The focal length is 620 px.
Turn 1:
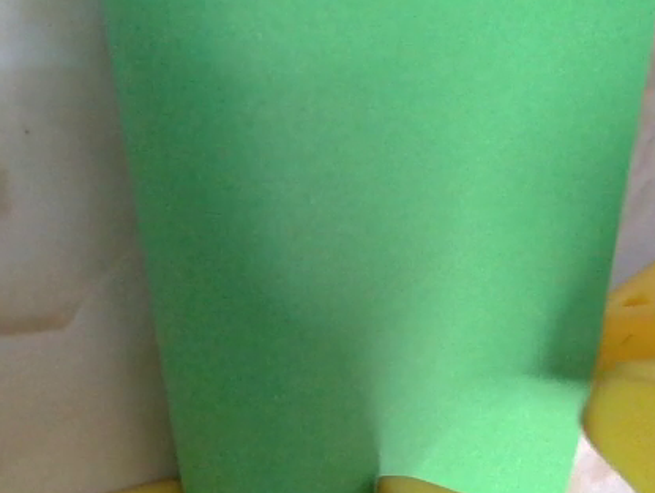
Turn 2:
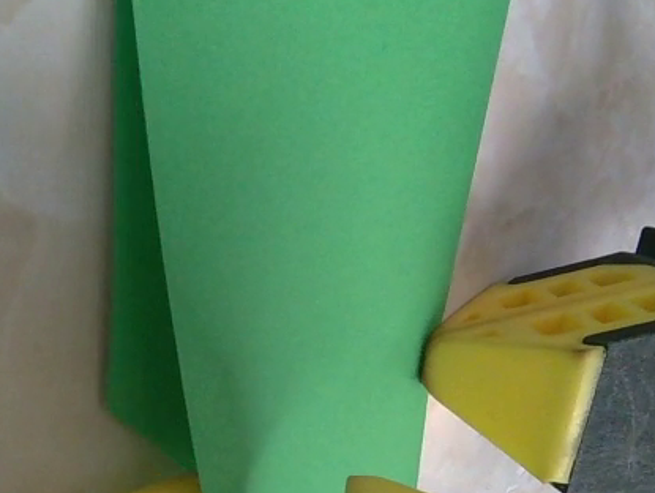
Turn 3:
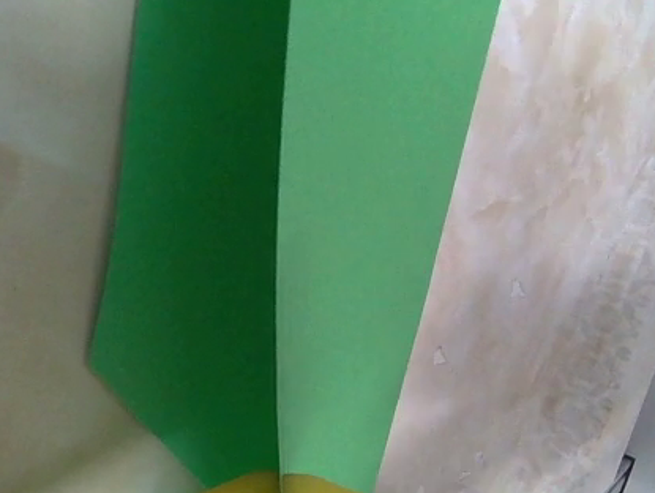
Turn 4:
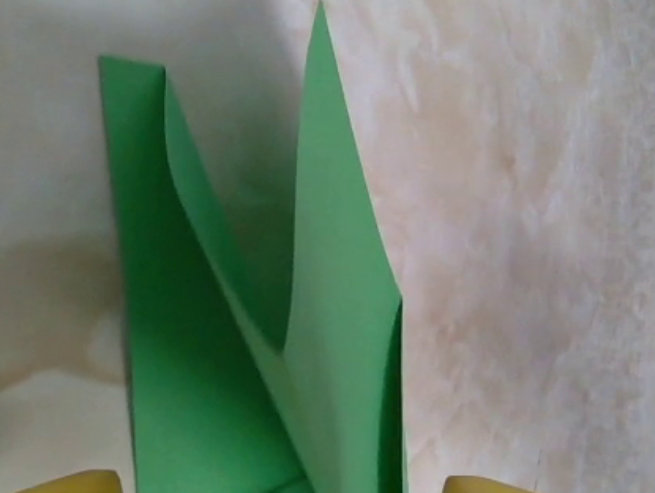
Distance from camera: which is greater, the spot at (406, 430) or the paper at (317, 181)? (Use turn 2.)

spot at (406, 430)

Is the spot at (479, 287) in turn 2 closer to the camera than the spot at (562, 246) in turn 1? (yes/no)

No.

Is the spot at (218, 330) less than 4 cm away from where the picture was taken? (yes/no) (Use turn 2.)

No.

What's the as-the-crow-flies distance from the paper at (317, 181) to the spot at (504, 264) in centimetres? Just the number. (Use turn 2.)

9.3

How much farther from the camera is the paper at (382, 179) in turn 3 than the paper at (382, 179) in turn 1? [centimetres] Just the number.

5.9

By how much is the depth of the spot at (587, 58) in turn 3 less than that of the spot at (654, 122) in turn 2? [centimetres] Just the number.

5.3

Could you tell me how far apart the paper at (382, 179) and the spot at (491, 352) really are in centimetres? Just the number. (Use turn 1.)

4.5

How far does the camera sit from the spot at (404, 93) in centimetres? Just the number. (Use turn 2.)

12.3

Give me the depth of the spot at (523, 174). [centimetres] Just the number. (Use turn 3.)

20.0

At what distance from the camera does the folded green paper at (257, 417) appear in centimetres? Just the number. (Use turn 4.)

14.7

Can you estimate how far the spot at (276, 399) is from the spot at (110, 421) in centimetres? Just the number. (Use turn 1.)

2.3

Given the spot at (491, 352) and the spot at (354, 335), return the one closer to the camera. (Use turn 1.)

spot at (354, 335)

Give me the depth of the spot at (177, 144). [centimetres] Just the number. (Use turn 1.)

6.1

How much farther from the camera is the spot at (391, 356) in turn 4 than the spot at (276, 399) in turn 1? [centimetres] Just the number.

11.5

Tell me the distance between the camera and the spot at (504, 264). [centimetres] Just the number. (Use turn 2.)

18.4

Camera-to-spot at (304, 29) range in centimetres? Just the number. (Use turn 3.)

10.2

